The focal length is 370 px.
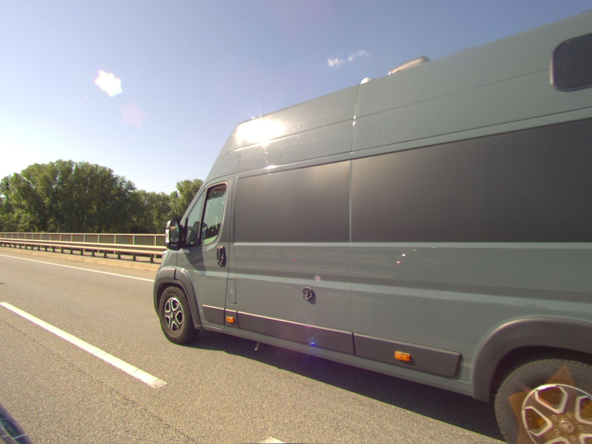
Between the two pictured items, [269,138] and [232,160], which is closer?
[269,138]

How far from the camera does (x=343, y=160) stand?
306 cm

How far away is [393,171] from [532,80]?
3.19 feet

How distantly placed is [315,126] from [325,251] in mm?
1097

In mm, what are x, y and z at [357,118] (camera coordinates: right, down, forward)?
(506, -823, 3031)

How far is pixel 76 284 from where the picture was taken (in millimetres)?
9595

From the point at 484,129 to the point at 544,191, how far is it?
517 mm

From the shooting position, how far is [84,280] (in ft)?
34.1

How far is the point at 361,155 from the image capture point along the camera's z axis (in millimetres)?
2930

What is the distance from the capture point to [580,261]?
6.57ft

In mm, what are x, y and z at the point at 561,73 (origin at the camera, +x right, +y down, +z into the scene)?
(1517, -827, 2170)

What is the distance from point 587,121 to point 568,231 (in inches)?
23.6

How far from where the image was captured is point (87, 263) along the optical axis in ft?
50.5

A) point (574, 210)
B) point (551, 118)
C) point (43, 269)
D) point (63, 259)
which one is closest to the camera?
point (574, 210)

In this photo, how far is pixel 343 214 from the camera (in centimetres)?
299

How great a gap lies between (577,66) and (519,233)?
3.14 feet

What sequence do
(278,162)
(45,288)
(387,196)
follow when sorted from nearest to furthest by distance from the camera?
(387,196) < (278,162) < (45,288)

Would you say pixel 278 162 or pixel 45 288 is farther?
pixel 45 288

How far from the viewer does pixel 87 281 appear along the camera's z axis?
10022mm

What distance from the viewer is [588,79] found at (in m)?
2.07

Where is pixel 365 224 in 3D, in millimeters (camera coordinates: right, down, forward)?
(536, 17, 2887)

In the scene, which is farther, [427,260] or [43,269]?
[43,269]

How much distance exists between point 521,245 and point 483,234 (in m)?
0.22
